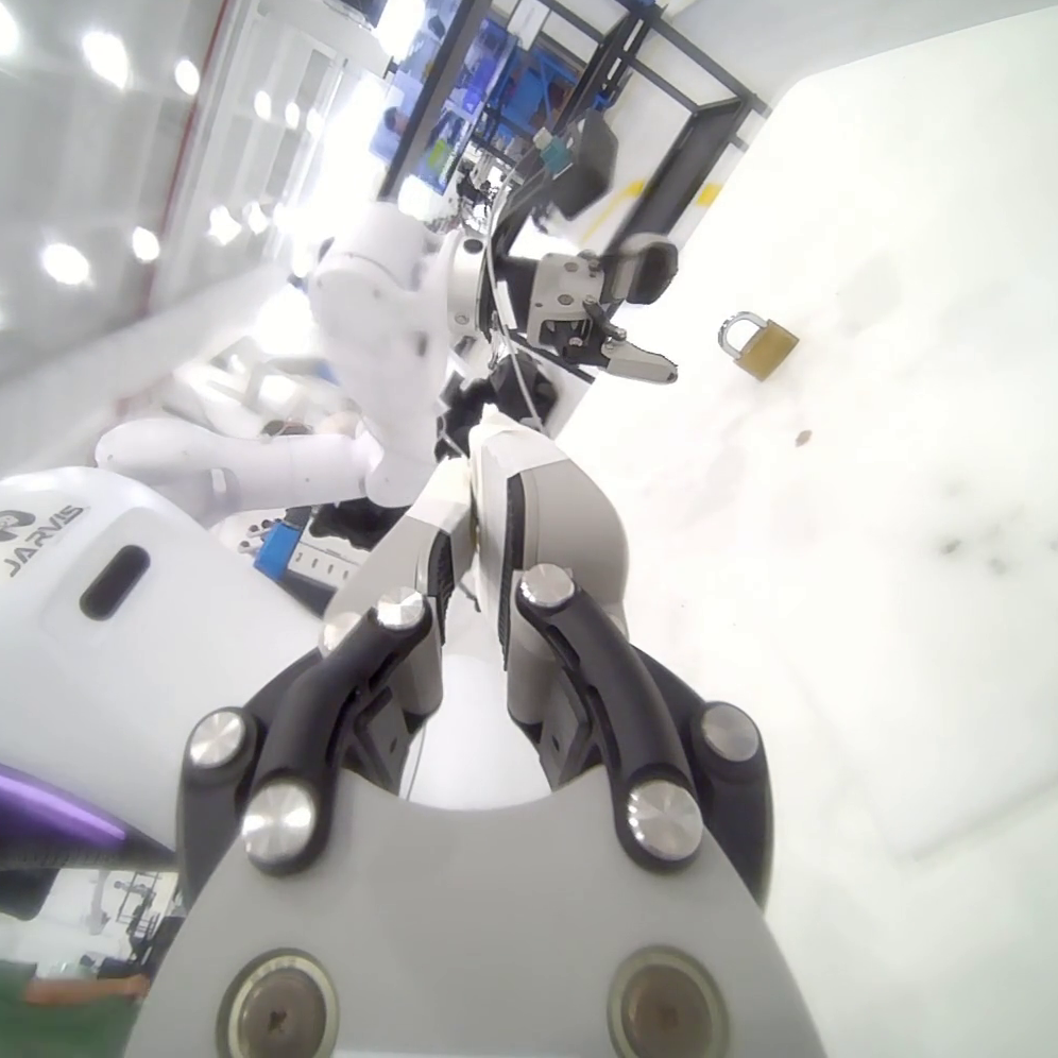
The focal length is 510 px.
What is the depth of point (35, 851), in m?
0.29
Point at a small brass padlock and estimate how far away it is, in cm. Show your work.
Pixel: (769, 346)
Endpoints: (737, 364), (770, 320)
Apparent size = sqrt((770 - 737)^2 + (364 - 320)^2) = 55 px
Physical size ≈ 4.3 cm
Distance = focal length * physical size / apparent size = 510 * 4.3 / 55 = 39.9 cm
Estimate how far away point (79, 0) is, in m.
2.91
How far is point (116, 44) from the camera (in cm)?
330.3
